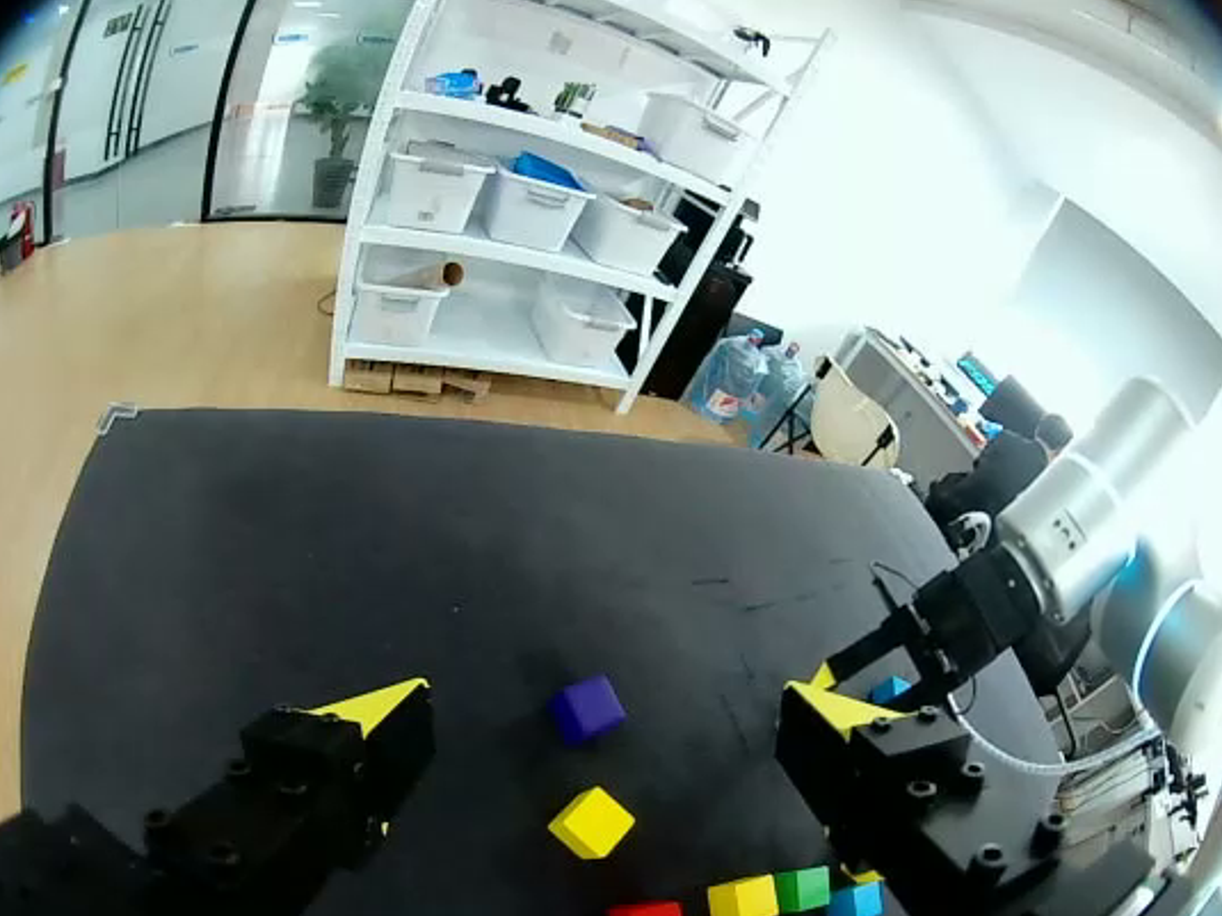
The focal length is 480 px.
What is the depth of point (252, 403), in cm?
123.7
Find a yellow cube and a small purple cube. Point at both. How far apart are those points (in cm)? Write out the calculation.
Yellow cube: pixel (595, 821), depth ≈ 21.4 cm
Small purple cube: pixel (585, 709), depth ≈ 25.8 cm
Gap across the image ≈ 4.9 cm
Depth gap = 25.8 - 21.4 = 4.4 cm
Straight-line distance = sqrt(gap across the image^2 + depth gap^2) = sqrt(4.9^2 + 4.4^2) = 6.6 cm
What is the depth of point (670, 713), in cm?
30.9
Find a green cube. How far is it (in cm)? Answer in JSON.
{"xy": [802, 889], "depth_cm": 21.4}
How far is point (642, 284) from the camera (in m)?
1.510
